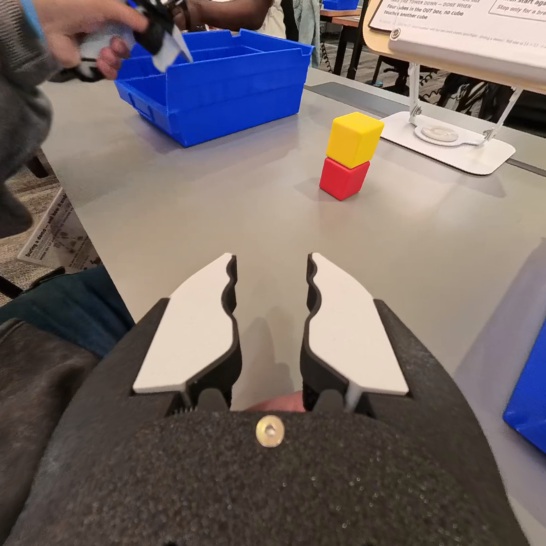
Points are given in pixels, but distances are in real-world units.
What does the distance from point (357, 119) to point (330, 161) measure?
1.92 inches

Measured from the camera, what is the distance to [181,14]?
82.1 cm

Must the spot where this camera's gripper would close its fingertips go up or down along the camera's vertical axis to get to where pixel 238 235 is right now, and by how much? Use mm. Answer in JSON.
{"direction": "up", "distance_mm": 32}

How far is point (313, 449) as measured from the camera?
0.047 m

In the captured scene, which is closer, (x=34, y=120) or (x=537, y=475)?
(x=537, y=475)

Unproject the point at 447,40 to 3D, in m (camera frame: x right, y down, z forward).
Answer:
(0.222, -0.297, 0.292)

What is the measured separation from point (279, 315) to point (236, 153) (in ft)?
0.965

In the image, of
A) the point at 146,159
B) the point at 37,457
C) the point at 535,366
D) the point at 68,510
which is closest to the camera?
the point at 68,510

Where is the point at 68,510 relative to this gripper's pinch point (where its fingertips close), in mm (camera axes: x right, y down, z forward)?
(-34, 50, -104)

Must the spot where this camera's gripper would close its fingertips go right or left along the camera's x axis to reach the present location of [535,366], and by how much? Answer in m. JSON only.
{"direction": "right", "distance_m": 0.189}

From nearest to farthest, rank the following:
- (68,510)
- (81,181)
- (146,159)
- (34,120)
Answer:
1. (68,510)
2. (34,120)
3. (81,181)
4. (146,159)

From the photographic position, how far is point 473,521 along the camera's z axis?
0.038m

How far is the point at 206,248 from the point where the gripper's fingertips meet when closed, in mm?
121

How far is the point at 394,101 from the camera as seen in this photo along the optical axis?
56.2 cm

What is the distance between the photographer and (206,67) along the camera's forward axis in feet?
1.029

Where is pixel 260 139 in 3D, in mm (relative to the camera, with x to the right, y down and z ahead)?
(-23, -234, 403)

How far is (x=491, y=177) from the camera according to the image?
351 millimetres

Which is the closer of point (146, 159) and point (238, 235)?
point (238, 235)

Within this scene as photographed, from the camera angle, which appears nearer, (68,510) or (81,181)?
(68,510)

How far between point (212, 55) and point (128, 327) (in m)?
0.561

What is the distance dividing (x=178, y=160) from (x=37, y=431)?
1.145 ft

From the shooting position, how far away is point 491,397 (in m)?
0.162

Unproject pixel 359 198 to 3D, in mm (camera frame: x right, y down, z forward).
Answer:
(116, -99, 306)

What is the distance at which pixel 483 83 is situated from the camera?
5.147ft

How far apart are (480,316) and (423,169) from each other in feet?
0.849

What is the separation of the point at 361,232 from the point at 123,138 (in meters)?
0.417

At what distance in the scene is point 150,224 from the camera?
0.259 meters
